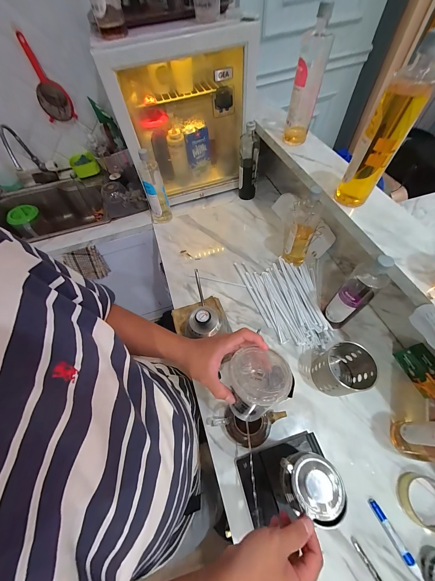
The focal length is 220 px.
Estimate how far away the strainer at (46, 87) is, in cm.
91.0
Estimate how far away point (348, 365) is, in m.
0.469
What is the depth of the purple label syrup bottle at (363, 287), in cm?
53.4
